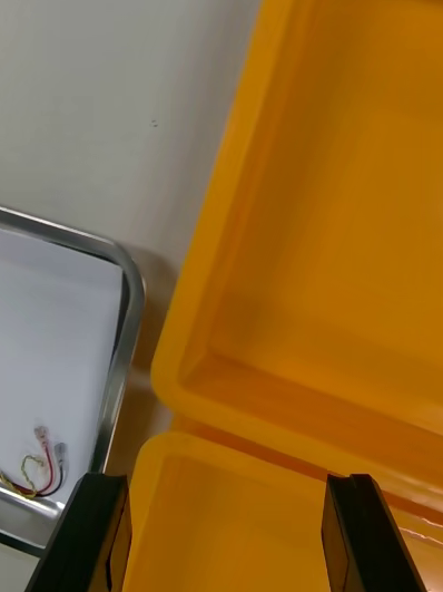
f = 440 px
How far is point (x=139, y=299) away from point (x=117, y=222)? Use centimeters.
approx 6.7 cm
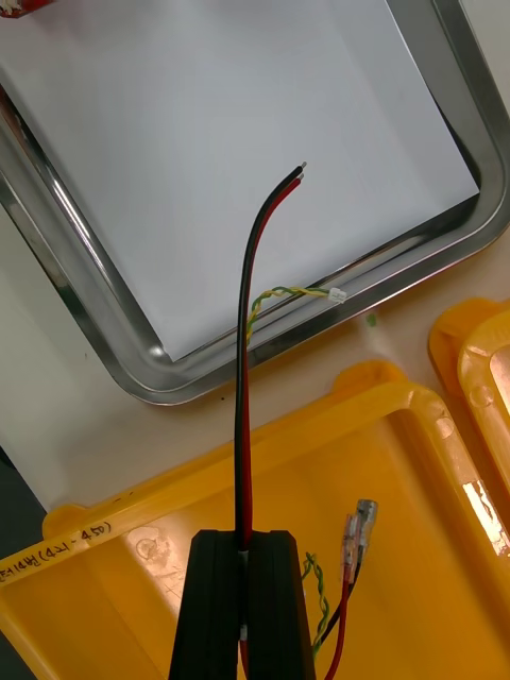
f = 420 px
How far is point (x=459, y=490) away from point (x=488, y=375)? Use centimeters.
approx 6.3 cm
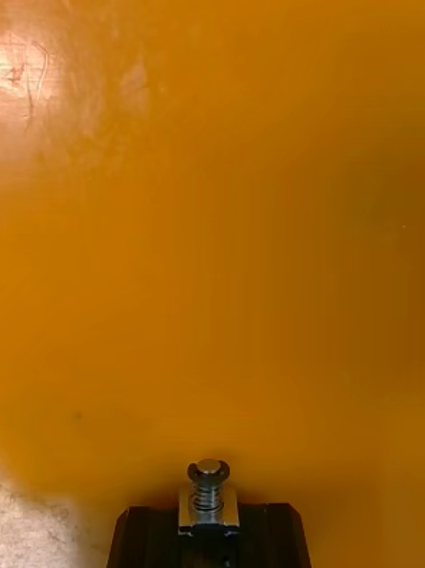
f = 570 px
How far is point (x=12, y=400) away from point (x=26, y=350)? Use centimeters.
approx 0.9 cm
